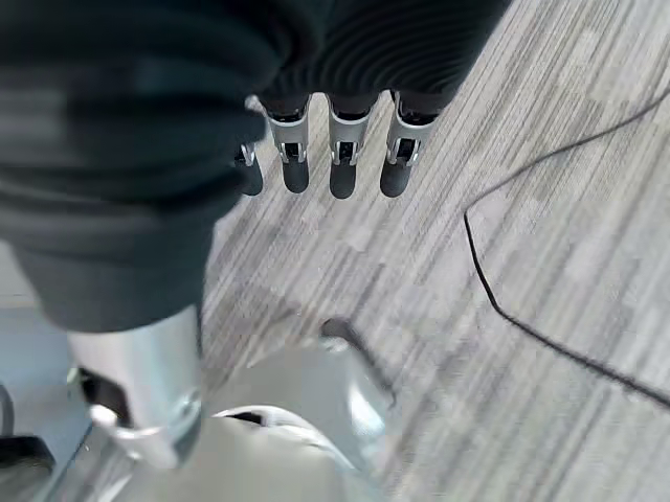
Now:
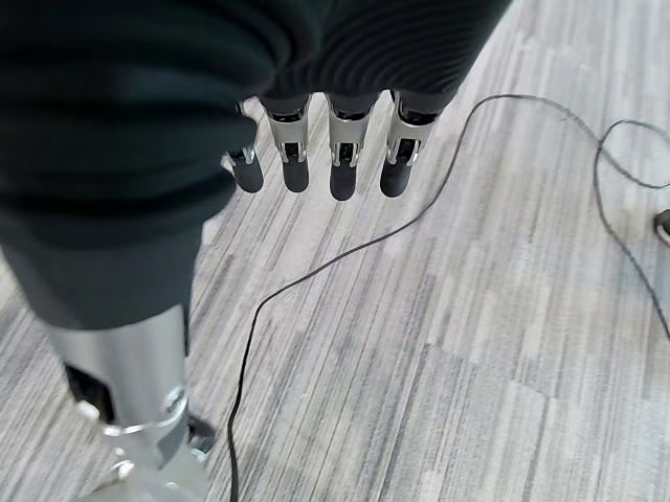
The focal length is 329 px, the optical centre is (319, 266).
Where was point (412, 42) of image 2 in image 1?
on the gripper
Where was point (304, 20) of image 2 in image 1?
on the gripper
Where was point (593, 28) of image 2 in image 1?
out of view
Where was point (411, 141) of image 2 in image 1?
on the gripper
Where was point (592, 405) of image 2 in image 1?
out of view
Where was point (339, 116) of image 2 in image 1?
on the gripper
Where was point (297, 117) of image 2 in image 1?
on the gripper
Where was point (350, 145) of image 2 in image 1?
on the gripper
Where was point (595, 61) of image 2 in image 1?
out of view
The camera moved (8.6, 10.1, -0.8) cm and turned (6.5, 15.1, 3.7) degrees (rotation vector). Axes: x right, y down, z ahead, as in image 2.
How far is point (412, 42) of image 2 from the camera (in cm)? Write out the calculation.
Match in image 1: it moves with the camera, so can't triangulate
Depth by eye ~ 7.4 cm
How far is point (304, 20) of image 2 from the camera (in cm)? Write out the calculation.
Match in image 1: it moves with the camera, so can't triangulate
Depth by eye ~ 7.1 cm
